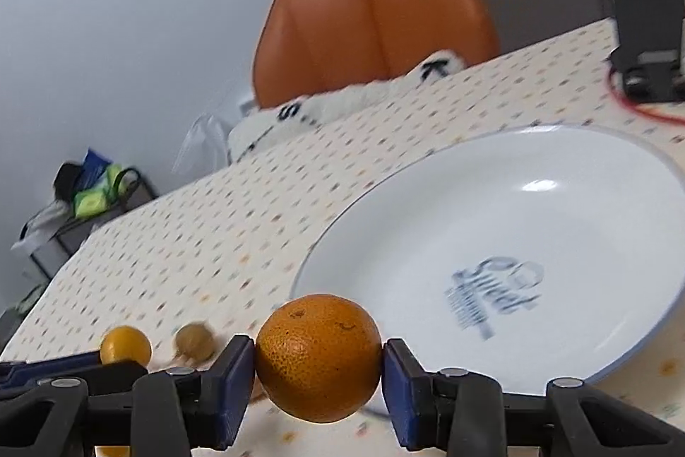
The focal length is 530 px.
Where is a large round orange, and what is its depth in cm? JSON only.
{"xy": [319, 347], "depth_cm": 12.9}
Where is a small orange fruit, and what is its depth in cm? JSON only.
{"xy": [123, 343], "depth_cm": 21.7}
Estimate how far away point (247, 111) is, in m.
1.86
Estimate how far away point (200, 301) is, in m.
0.39
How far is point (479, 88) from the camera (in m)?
0.48
